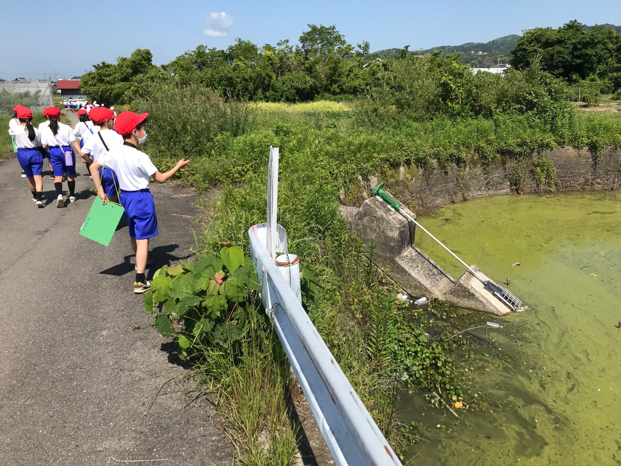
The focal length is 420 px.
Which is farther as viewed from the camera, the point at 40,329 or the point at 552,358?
the point at 552,358

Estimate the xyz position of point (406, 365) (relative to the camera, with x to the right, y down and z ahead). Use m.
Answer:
(0.89, 1.23, 3.94)

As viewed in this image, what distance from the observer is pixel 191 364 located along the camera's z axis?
3.02 meters

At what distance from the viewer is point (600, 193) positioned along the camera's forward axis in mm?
10562

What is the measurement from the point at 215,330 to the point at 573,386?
335 centimetres

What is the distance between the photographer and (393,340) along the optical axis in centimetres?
411

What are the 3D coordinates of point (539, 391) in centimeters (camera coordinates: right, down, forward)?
(206, 142, 381)

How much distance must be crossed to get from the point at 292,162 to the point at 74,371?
17.4 feet

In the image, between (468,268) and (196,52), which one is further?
(196,52)

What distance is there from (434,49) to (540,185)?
8526mm

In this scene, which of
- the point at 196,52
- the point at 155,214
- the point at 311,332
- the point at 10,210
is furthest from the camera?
the point at 196,52

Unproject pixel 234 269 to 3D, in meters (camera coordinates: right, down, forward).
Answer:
(-0.50, 0.24, 2.81)

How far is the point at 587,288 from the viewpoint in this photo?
5707 mm

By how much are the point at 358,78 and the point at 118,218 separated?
33.5 m

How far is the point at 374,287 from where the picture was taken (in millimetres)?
5051

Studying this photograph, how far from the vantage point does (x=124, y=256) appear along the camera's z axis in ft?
16.3

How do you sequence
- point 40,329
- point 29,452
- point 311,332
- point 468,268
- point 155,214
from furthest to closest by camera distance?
point 468,268 → point 155,214 → point 40,329 → point 29,452 → point 311,332

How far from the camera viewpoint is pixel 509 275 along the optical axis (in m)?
6.07

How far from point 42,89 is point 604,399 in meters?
24.7

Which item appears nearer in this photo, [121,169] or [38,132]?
[121,169]

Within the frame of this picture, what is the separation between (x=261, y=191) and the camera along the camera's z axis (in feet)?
20.2

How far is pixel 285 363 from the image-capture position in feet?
8.59

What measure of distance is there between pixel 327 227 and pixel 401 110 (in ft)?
25.5
